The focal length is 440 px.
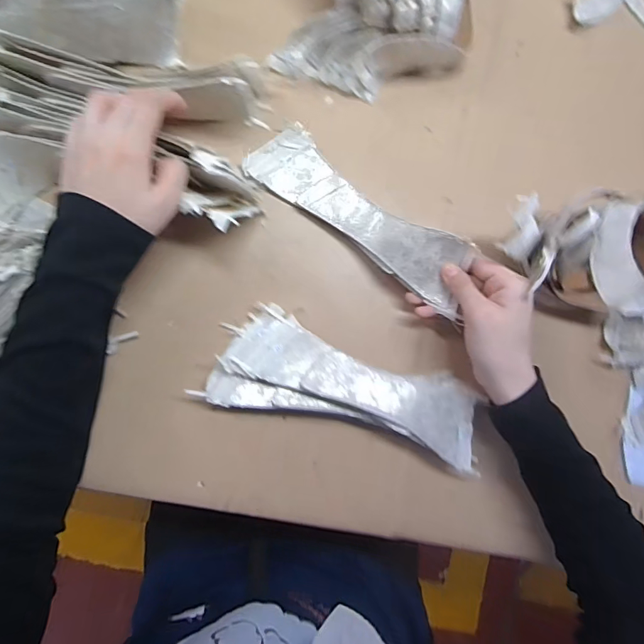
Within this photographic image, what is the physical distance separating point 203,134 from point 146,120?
0.08m

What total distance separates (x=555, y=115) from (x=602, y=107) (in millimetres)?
55

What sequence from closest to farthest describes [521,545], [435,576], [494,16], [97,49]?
1. [97,49]
2. [521,545]
3. [494,16]
4. [435,576]

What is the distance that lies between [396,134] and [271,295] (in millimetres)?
200

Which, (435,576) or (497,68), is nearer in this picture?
(497,68)

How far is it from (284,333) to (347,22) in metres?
0.28

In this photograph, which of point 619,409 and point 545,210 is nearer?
point 545,210

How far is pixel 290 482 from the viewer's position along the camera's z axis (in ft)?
1.30

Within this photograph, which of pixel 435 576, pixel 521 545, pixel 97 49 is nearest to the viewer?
pixel 97 49

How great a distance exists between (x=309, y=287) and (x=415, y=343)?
0.11m

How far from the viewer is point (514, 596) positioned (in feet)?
4.07

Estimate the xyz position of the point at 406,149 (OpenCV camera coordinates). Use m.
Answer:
(0.082, -0.169, 0.434)

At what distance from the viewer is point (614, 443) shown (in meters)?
0.44

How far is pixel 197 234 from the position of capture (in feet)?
1.30

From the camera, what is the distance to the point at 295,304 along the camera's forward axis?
1.333ft

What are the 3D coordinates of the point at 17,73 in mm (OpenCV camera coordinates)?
(-231, -189, 336)

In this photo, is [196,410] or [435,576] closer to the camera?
[196,410]

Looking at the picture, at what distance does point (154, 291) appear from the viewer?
38.8cm

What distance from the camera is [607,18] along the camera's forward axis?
0.46m

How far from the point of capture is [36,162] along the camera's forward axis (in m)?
0.37

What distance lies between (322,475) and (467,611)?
3.482 ft

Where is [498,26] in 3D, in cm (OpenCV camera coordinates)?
(18.0, -30.2, 45.1)

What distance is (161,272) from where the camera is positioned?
1.281ft
